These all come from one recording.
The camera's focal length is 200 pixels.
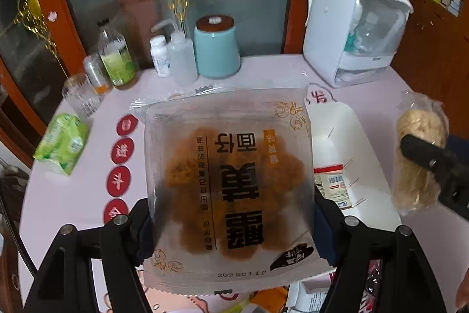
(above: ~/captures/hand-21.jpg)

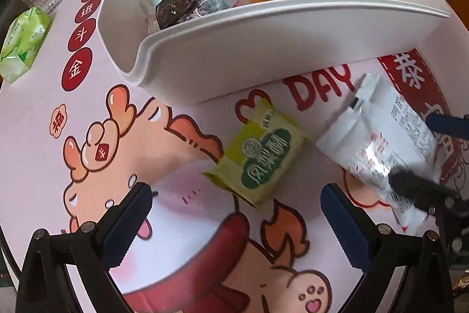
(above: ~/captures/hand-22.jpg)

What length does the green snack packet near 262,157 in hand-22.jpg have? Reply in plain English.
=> Roughly 62 mm at its longest.
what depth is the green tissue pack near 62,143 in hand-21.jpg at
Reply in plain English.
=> The camera is 316 mm from the green tissue pack near 62,143 in hand-21.jpg.
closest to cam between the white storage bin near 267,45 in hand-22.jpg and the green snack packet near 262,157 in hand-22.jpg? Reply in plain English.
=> The white storage bin sits closer.
